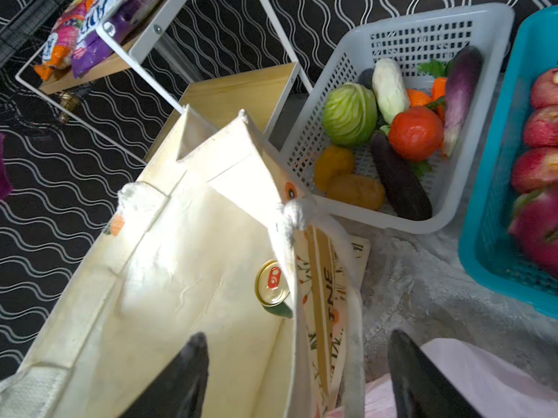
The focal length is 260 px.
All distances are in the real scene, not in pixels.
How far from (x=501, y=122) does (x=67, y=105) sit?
647 mm

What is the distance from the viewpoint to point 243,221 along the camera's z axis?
311mm

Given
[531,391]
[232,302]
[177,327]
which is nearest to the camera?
[531,391]

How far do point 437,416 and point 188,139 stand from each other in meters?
0.237

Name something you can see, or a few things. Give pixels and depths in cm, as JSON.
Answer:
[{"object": "teal basket", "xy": [481, 232], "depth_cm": 24.6}, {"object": "green can", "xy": [272, 282], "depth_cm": 32.0}]

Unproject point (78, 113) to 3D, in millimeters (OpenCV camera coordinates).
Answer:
(-443, -202, 604)

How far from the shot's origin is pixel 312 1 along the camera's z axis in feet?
1.540

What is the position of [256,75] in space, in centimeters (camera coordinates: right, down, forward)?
(-3.8, -22.1, 45.2)

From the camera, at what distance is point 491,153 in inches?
10.09

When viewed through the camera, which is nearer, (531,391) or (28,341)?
(531,391)

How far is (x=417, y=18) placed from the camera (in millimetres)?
399

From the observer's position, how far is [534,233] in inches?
9.26

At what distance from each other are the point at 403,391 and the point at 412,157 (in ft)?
1.134

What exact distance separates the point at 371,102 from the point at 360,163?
0.315 ft

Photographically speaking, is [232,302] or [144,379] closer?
[144,379]

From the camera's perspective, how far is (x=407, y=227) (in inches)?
10.67

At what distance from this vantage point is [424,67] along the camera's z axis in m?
0.433

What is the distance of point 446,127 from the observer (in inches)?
13.85
